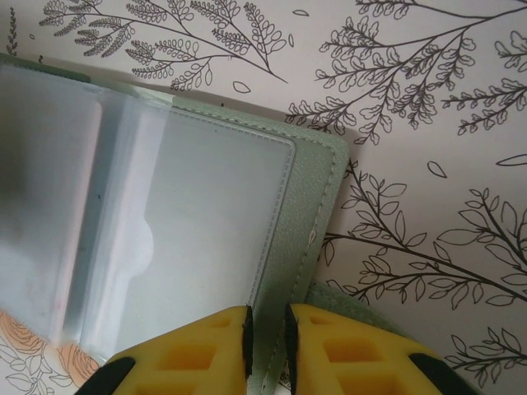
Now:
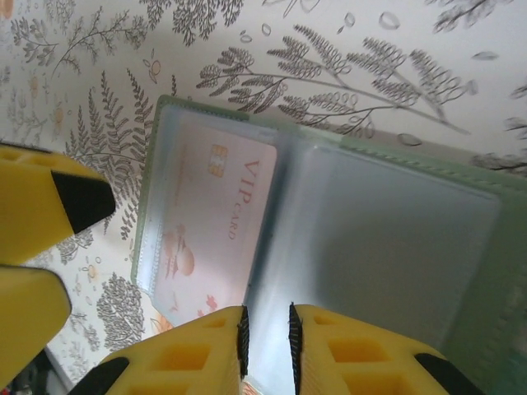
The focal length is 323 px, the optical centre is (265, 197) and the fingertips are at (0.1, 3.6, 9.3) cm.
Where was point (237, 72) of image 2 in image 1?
[84, 10]
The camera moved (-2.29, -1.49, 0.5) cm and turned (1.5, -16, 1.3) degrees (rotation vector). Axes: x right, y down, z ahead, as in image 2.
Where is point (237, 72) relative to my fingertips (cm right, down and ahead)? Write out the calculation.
Match in image 1: (84, 10)
Lens distortion: small
Without the rotation = (84, 10) rotated by (-1.5, 16, -1.3) degrees = (187, 43)
Parallax in x = 187 - 237 = -50 px
Pixels from centre = 187 - 265 = -78 px
Depth = (focal length * move right - pixels from centre * move ahead) / parallax = (323 * (-2.29) - (-78) * 0.5) / (-50) = (-739.67 - (-39)) / (-50) = -700.67 / (-50) = 14.0 cm
Right of the camera = (x - centre x) * depth / focal length = (237 - 265) * 14.0 / 323 = -1.2 cm
Down from the camera = (y - centre y) * depth / focal length = (72 - 197) * 14.0 / 323 = -5.4 cm
Offset = (right, down, depth) - fingertips = (-1.2, -5.4, 14.0) - (0.1, 3.6, 9.3) = (-1.3, -9.0, 4.7) cm
Between the fingers? no
